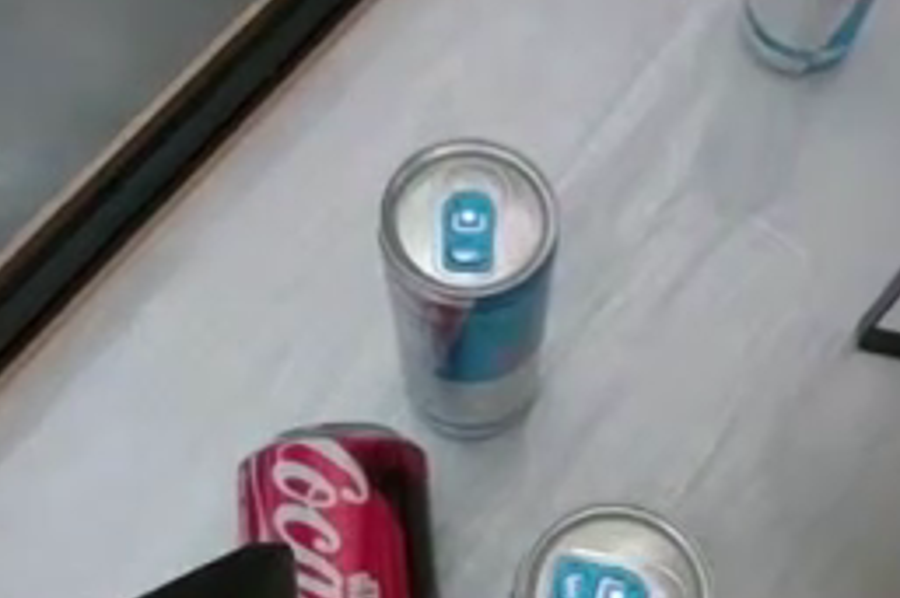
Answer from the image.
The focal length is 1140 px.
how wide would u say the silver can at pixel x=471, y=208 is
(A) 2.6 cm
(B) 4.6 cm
B
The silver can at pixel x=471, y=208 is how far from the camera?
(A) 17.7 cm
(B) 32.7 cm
B
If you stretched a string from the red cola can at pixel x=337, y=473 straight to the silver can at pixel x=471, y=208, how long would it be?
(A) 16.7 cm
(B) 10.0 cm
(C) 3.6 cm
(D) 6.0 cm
B
